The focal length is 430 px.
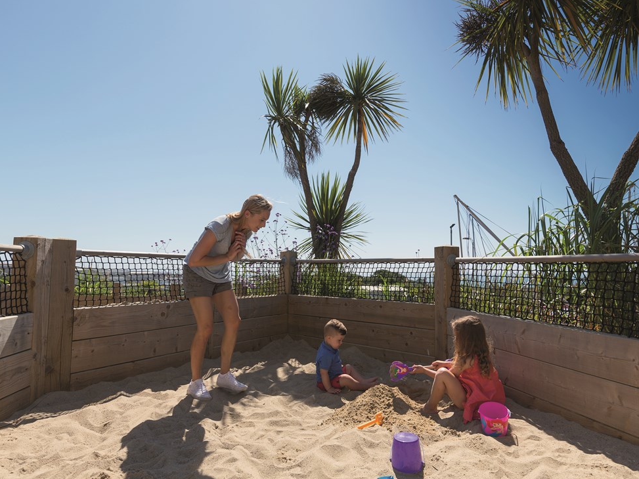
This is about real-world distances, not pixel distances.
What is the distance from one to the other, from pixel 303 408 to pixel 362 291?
199 centimetres

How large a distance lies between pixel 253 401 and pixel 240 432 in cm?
58

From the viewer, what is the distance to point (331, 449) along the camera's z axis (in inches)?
89.2

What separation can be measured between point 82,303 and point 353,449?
8.19ft

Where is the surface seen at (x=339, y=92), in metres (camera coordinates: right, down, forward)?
(0.45, -3.20, 9.33)

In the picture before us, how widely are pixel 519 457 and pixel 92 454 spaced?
215cm

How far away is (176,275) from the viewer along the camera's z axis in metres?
4.13

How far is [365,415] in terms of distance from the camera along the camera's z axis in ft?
8.93

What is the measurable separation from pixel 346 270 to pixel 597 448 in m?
3.15

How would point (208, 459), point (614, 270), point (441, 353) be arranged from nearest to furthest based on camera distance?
point (208, 459) < point (614, 270) < point (441, 353)

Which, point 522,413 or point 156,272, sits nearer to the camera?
point 522,413

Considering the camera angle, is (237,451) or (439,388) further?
(439,388)

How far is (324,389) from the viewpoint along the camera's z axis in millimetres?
3443

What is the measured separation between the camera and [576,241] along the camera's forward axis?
11.0ft

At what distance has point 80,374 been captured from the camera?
3.31 m

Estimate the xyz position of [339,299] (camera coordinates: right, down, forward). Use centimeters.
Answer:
(22, 67, 482)

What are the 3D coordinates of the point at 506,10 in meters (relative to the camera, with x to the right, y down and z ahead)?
(2.45, -3.00, 5.58)

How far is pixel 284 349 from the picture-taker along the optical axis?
4.78 metres

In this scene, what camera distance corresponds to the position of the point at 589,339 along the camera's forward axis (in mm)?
2486

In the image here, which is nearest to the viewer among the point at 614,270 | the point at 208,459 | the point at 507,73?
the point at 208,459

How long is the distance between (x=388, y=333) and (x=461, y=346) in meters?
1.58

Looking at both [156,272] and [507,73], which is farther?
[507,73]

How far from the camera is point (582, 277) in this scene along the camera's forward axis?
2.89m
